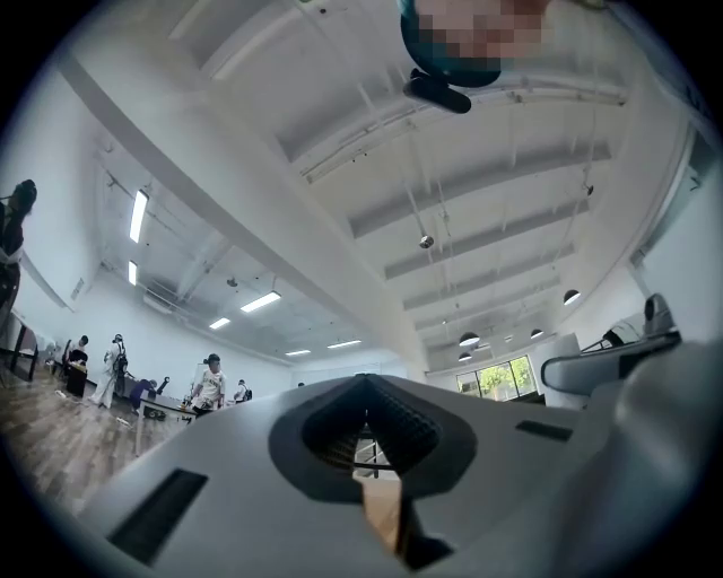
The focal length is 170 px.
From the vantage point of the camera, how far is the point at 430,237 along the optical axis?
2033 mm

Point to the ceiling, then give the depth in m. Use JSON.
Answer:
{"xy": [475, 171], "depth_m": 1.987}

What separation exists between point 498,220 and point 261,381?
8.36 meters

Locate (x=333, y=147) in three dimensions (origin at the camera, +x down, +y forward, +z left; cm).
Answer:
(-158.7, 157.7, 29.8)

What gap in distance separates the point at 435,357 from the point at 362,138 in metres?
6.62

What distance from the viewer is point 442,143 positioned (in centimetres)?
169.5

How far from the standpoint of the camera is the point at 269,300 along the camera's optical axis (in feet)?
9.66

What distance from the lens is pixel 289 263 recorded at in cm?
134.5

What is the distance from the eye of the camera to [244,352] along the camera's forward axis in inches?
201.98

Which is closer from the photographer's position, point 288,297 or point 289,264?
point 289,264

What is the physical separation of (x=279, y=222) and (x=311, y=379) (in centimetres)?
573.5

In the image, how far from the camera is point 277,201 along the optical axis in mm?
1378

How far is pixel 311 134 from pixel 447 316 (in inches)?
231.43

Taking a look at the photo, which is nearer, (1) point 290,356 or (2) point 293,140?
(2) point 293,140

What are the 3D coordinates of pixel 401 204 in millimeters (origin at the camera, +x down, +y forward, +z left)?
(-1328, 2494, -645)

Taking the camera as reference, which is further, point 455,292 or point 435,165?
point 455,292

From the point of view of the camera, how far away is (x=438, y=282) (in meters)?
4.27

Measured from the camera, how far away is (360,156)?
1661 mm
